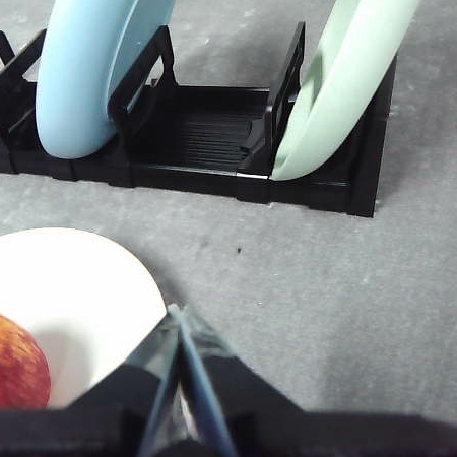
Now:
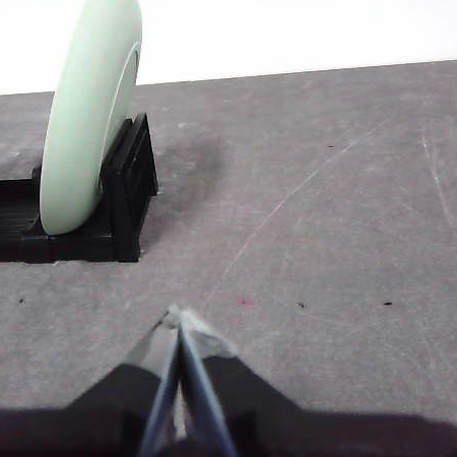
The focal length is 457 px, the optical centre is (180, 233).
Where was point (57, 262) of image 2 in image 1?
[272, 204]
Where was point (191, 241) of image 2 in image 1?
[444, 196]
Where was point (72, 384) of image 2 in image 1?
[311, 372]
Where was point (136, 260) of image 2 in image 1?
[371, 215]
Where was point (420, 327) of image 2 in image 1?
out of view
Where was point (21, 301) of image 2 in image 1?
[239, 250]
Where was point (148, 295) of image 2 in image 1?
[392, 269]
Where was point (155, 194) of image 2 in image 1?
[388, 117]
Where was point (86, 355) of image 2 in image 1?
[323, 339]
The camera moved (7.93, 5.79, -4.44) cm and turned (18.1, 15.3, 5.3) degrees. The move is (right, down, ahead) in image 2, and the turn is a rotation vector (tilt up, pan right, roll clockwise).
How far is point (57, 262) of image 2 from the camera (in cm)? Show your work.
Same point in image 1: (272, 204)
Lens distortion: small
Corrected for the turn = (272, 204) rotated by (-18.1, -15.3, -5.3) degrees = (152, 348)
Parallax in x = 152 - 57 = 95 px
Pixels from centre = 152 - 180 = -28 px
Depth = (focal length * move right - pixels from centre * move ahead) / parallax = (457 * 7.93 - (-28) * (-4.44)) / 95 = (3624.01 - 124.32) / 95 = 3499.69 / 95 = 36.8 cm
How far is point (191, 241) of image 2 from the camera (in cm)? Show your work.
Same point in image 1: (444, 196)
Lens distortion: small
Corrected for the turn = (444, 196) rotated by (-18.1, -15.3, -5.3) degrees = (305, 322)
Parallax in x = 305 - 191 = 114 px
Pixels from centre = 305 - 180 = 125 px
Depth = (focal length * move right - pixels from centre * move ahead) / parallax = (457 * 7.93 - 125 * (-4.44)) / 114 = (3624.01 - (-555)) / 114 = 4179.01 / 114 = 36.7 cm
